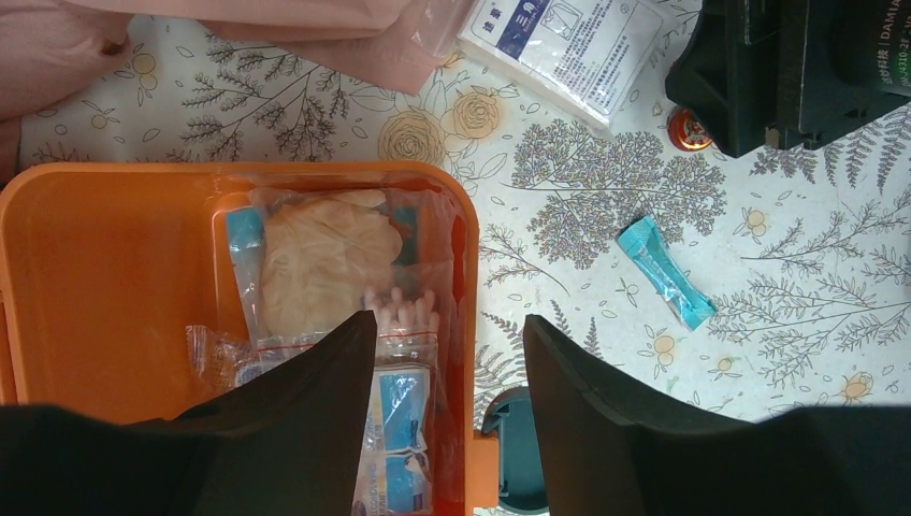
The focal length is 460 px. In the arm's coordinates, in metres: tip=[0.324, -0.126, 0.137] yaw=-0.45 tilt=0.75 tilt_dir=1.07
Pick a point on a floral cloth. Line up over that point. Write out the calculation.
Floral cloth: at (782, 223)
Where the gripper would land: (445, 275)
Error right in the picture: about 0.208 m
Error up in the picture: about 0.027 m
Picture right, in the arm's axes = (cos(yaw), sin(yaw)) = (cos(-0.45), sin(-0.45)) = (0.900, -0.435)
Picture up, in the arm's axes = (-sin(yaw), cos(yaw)) = (0.435, 0.900)
Move = error right * picture right + error up * picture up = 0.208 * (0.900, -0.435) + 0.027 * (0.435, 0.900) = (0.199, -0.066) m
Target = tip + move = (0.324, -0.126) + (0.199, -0.066) = (0.523, -0.192) m
Length of the move = sqrt(0.199^2 + (-0.066)^2) = 0.210 m
Already lined up (within 0.02 m)? 0.210 >= 0.02, so no
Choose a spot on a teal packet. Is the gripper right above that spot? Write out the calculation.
Teal packet: at (640, 241)
Where the gripper would land: (445, 275)
Error right in the picture: about 0.117 m
Error up in the picture: about 0.017 m
Picture right, in the arm's axes = (cos(yaw), sin(yaw)) = (cos(-0.45), sin(-0.45)) = (0.900, -0.435)
Picture up, in the arm's axes = (-sin(yaw), cos(yaw)) = (0.435, 0.900)
Move = error right * picture right + error up * picture up = 0.117 * (0.900, -0.435) + 0.017 * (0.435, 0.900) = (0.113, -0.036) m
Target = tip + move = (0.324, -0.126) + (0.113, -0.036) = (0.437, -0.162) m
Length of the move = sqrt(0.113^2 + (-0.036)^2) = 0.119 m
Lined up (within 0.02 m)? 0.119 >= 0.02, so no
